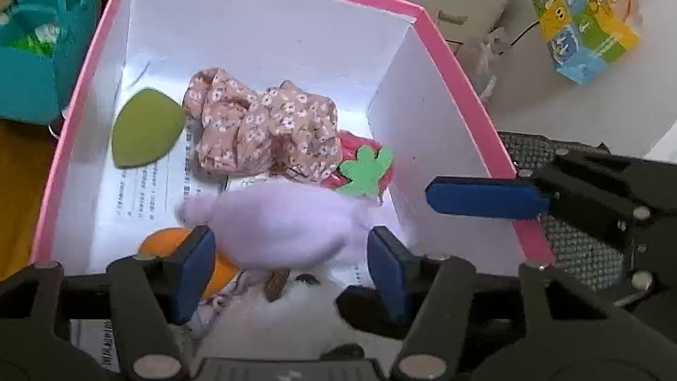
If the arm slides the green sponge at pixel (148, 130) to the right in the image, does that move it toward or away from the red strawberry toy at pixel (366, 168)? Toward
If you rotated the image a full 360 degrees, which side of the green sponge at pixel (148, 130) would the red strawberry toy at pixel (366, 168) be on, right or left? Right
